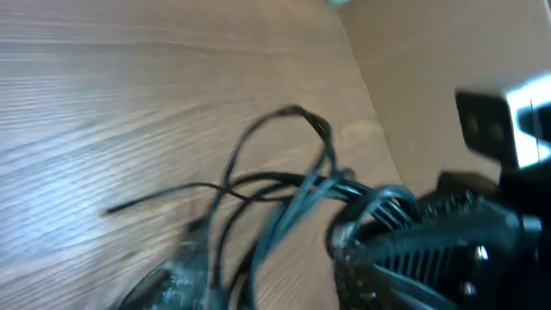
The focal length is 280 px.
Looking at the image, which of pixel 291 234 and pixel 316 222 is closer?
pixel 291 234

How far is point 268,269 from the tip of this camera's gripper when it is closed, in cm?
37.3

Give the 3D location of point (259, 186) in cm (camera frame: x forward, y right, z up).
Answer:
(47.1, -2.8, -5.2)

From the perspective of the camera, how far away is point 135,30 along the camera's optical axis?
0.382 metres

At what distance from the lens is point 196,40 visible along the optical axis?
0.452m

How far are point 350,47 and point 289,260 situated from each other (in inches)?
26.71

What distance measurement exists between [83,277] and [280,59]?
19.62 inches

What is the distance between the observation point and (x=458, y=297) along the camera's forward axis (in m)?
0.149

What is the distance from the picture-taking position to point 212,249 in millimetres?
380

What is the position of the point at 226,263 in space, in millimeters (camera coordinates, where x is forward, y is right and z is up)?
(393, -70, -153)

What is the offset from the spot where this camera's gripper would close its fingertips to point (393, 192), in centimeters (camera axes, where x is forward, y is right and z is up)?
(5.6, 6.4, 1.4)

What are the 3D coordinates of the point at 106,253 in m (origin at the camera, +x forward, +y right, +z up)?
(0.296, -0.182, -0.105)

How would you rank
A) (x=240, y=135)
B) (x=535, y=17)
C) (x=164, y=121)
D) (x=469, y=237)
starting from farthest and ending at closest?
(x=535, y=17) → (x=240, y=135) → (x=164, y=121) → (x=469, y=237)

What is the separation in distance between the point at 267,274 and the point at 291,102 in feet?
1.101

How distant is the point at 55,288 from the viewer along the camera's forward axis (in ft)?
0.858

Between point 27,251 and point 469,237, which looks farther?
point 27,251

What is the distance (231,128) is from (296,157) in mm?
158

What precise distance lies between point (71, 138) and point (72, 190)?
5.7 cm

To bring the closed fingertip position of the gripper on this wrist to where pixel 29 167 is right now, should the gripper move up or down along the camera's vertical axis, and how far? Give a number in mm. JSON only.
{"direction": "up", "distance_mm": 22}

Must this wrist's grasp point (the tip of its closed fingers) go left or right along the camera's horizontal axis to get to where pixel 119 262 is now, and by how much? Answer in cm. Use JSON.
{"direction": "left", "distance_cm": 17.1}

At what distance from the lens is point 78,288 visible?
27.3 centimetres

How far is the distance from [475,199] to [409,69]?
0.738 m

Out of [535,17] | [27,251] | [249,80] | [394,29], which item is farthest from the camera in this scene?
[394,29]

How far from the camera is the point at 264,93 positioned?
0.536 m

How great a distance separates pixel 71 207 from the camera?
11.25 inches

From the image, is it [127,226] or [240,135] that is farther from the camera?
[240,135]

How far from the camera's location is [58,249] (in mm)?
270
